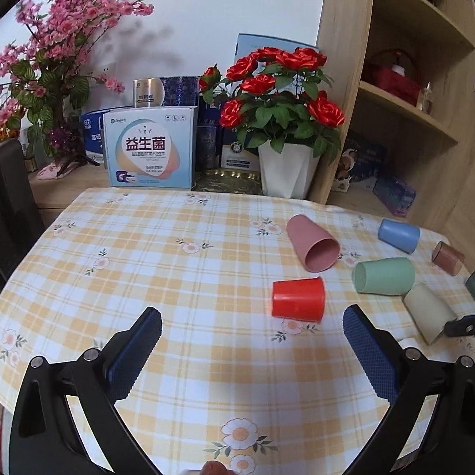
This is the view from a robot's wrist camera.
If a tool must reach the green cup located at 391,276 from the side not facing the pink cup located at 310,241, is that left or right, from the camera's view? -> right
In a copy of this image mirrored left-to-right, is the pink cup located at 310,241 to the left or right of the green cup located at 391,276? -> right
